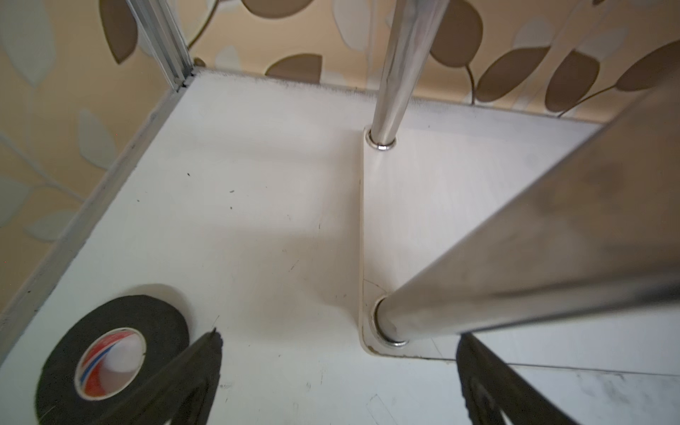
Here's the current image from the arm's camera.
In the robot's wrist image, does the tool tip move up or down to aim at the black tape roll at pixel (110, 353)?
Down

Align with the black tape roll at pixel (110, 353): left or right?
Left

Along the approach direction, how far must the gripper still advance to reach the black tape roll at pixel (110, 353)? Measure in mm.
57 millimeters

